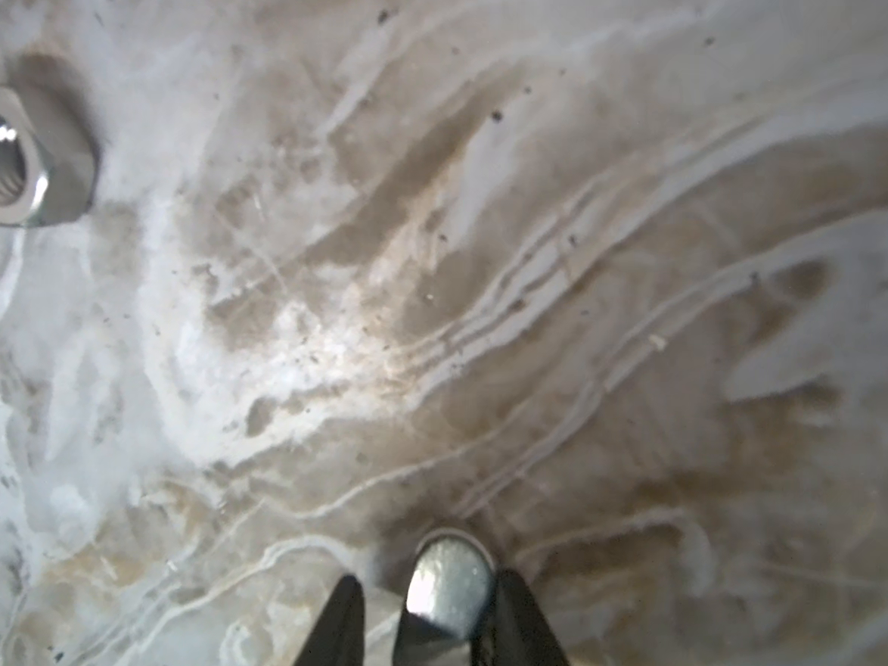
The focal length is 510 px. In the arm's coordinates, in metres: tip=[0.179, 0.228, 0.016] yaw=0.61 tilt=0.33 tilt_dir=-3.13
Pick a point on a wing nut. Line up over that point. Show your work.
Wing nut: at (448, 599)
Spot straight below the gripper: (432, 602)
Gap right in the picture ≈ 0.003 m
Gap up in the picture ≈ 0.002 m
Picture right, in the arm's axes = (cos(yaw), sin(yaw)) = (cos(0.61), sin(0.61)) = (0.820, 0.573)
Picture up, in the arm's axes = (-sin(yaw), cos(yaw)) = (-0.573, 0.820)
Move = gap right × picture right + gap up × picture up = 0.003 × (0.820, 0.573) + 0.002 × (-0.573, 0.820) = (0.001, 0.003) m
Target = tip + move = (0.179, 0.228) + (0.001, 0.003) = (0.180, 0.231) m
Distance to move = √(0.001² + 0.003²) = 0.003 m
Already lined up (within 0.02 m)? 0.003 < 0.02, so yes
